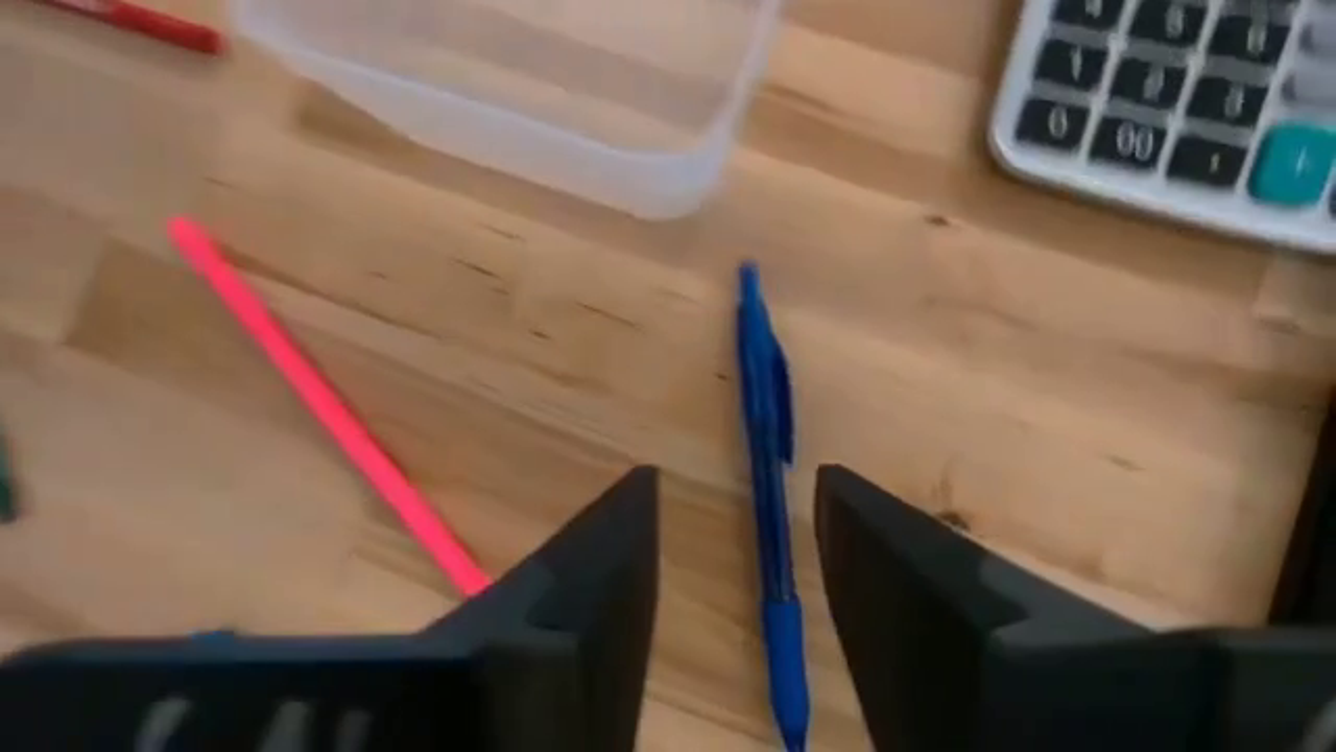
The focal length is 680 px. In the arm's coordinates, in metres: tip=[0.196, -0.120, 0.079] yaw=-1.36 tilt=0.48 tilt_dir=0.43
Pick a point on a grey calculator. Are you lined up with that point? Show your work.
Grey calculator: at (1170, 95)
Spot straight below the gripper: (752, 472)
Gap right in the picture ≈ 0.121 m
Gap up in the picture ≈ 0.109 m
Picture right, in the arm's axes = (cos(yaw), sin(yaw)) = (cos(-1.36), sin(-1.36)) = (0.209, -0.978)
Picture up, in the arm's axes = (-sin(yaw), cos(yaw)) = (0.978, 0.209)
Move = gap right · picture right + gap up · picture up = 0.121 · (0.209, -0.978) + 0.109 · (0.978, 0.209) = (0.132, -0.096) m
Goal = tip + move = (0.196, -0.120) + (0.132, -0.096) = (0.328, -0.216) m
Length of the move = √(0.132² + (-0.096)²) = 0.163 m
Lined up (within 0.02 m)? 0.163 ≥ 0.02, so no
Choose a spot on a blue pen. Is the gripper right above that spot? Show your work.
Blue pen: at (771, 496)
Spot straight below the gripper: (752, 472)
Gap right in the picture ≈ 0.006 m
Gap up in the picture ≈ -0.007 m
Picture right, in the arm's axes = (cos(yaw), sin(yaw)) = (cos(-1.36), sin(-1.36)) = (0.209, -0.978)
Picture up, in the arm's axes = (-sin(yaw), cos(yaw)) = (0.978, 0.209)
Move = gap right · picture right + gap up · picture up = 0.006 · (0.209, -0.978) + (-0.007) · (0.978, 0.209) = (-0.006, -0.007) m
Goal = tip + move = (0.196, -0.120) + (-0.006, -0.007) = (0.190, -0.127) m
Length of the move = √((-0.006)² + (-0.007)²) = 0.009 m
Lined up (within 0.02 m)? 0.009 < 0.02, so yes
